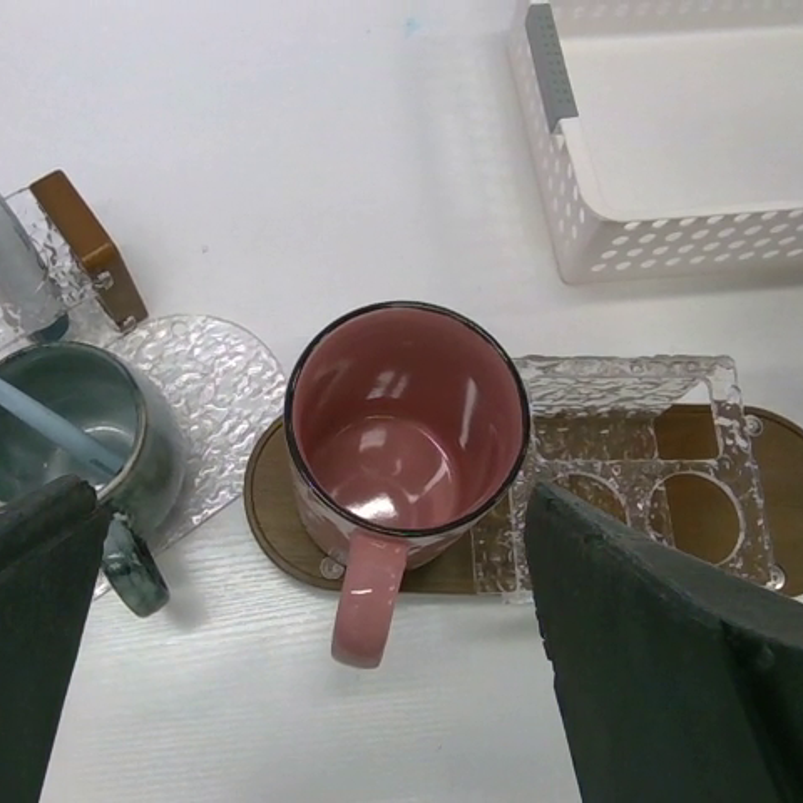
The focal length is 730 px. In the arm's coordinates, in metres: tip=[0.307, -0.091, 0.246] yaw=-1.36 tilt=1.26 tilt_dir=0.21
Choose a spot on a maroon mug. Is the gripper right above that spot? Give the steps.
Maroon mug: at (407, 417)
Spot straight below the gripper: (318, 609)
Offset right in the picture ≈ 0.042 m
Offset up in the picture ≈ 0.086 m
Picture right, in the arm's axes = (cos(yaw), sin(yaw)) = (cos(-1.36), sin(-1.36)) = (0.209, -0.978)
Picture up, in the arm's axes = (-sin(yaw), cos(yaw)) = (0.978, 0.209)
Move = offset right × picture right + offset up × picture up = 0.042 × (0.209, -0.978) + 0.086 × (0.978, 0.209) = (0.093, -0.023) m
New position = tip + move = (0.307, -0.091) + (0.093, -0.023) = (0.400, -0.114) m
Distance to move = √(0.093² + (-0.023)²) = 0.096 m
Lined up (within 0.02 m)? 0.096 ≥ 0.02, so no
